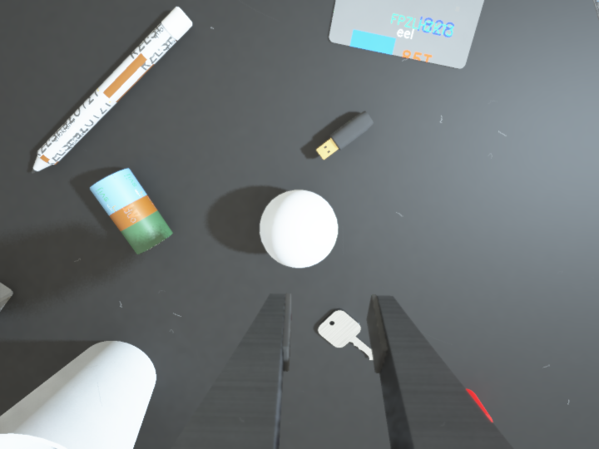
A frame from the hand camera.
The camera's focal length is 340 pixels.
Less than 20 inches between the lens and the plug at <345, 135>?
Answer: yep
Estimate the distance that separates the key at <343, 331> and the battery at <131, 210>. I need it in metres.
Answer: roughly 0.170 metres
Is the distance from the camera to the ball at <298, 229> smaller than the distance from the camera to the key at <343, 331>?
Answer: yep
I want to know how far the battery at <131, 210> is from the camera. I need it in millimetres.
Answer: Maybe 209 millimetres.
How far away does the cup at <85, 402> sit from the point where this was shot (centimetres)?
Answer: Maybe 19.8 centimetres.
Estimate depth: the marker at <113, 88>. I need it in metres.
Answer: Around 0.202 metres.
